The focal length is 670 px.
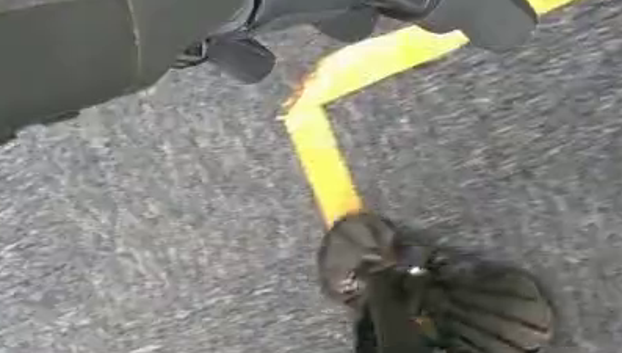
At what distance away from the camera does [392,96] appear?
56.2 cm

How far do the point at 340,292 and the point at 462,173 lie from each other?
0.15 m

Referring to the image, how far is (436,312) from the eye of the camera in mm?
556

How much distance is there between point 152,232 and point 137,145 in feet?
0.29

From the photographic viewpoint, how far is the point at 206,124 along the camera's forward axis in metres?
0.64

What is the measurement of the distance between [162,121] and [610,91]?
401mm

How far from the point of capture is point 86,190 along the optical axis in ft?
2.33

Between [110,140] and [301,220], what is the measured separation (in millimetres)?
213

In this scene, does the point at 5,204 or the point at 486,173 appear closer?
the point at 486,173

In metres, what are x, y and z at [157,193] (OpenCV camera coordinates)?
(-0.149, 0.018, 0.675)

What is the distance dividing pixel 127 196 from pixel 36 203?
0.390ft

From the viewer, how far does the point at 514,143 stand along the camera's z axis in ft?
1.73

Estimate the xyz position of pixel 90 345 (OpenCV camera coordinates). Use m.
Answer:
(-0.241, 0.186, 0.752)

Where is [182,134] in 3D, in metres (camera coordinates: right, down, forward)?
(-0.120, -0.039, 0.650)

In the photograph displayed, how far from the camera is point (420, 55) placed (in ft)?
1.79

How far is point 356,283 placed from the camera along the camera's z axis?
57.6 cm

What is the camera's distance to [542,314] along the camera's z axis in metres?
0.53

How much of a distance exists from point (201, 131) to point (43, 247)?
0.806ft

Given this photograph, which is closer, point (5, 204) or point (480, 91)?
point (480, 91)

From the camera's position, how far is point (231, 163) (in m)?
0.64
